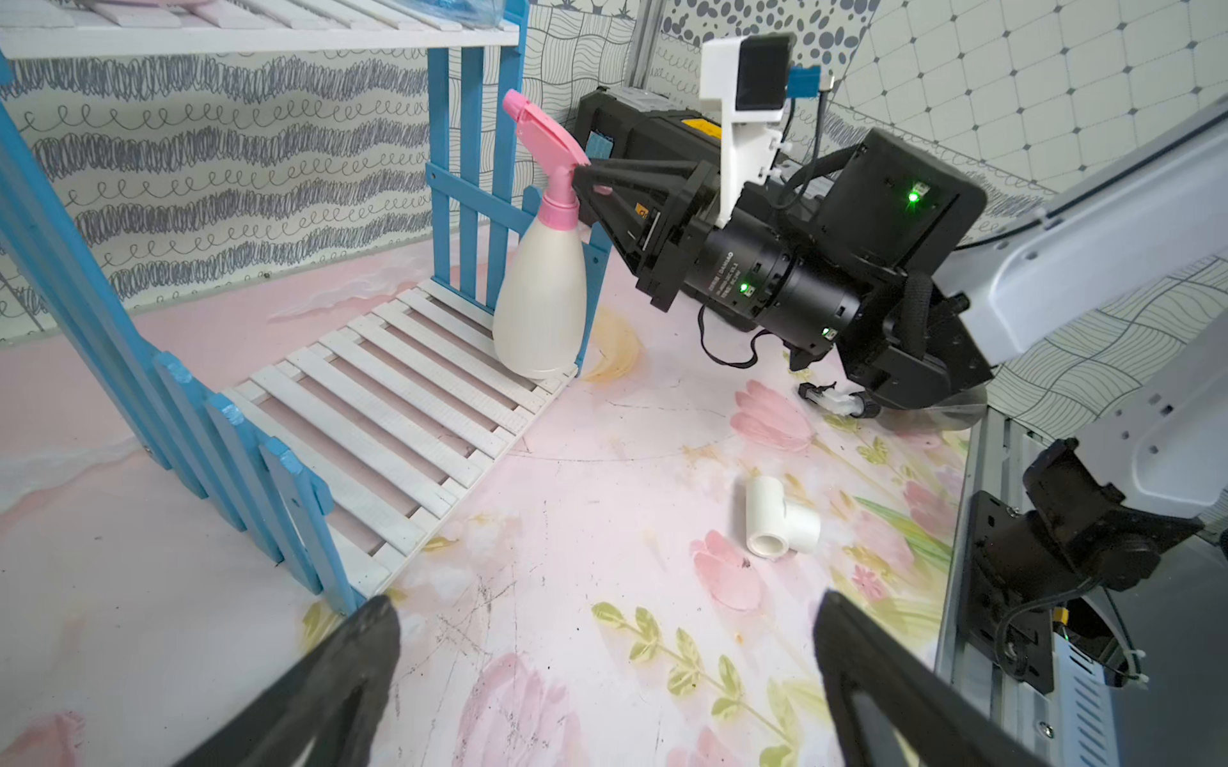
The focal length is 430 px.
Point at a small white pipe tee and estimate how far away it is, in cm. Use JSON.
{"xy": [782, 523], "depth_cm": 37.2}
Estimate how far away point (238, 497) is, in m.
0.248
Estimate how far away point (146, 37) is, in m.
0.159
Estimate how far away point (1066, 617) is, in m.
0.412
